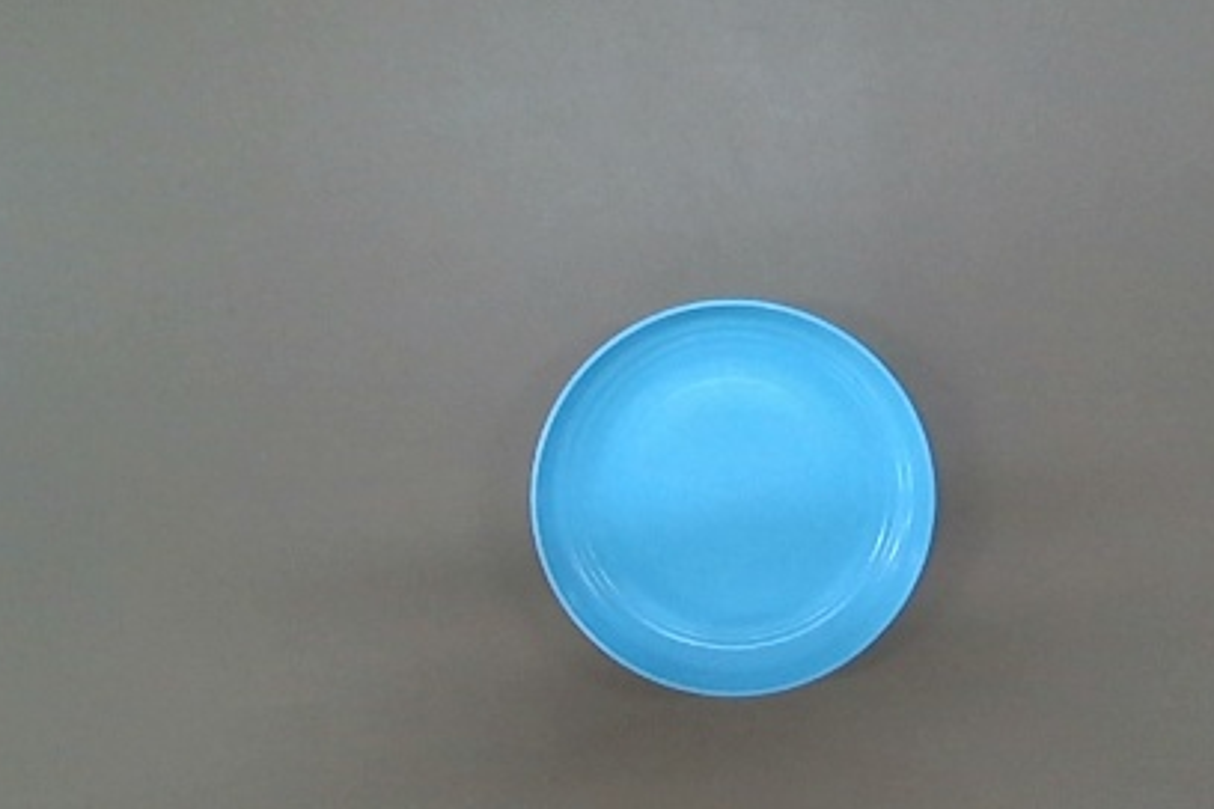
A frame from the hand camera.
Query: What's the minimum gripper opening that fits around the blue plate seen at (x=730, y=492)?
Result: The blue plate seen at (x=730, y=492) measures 196 millimetres across.
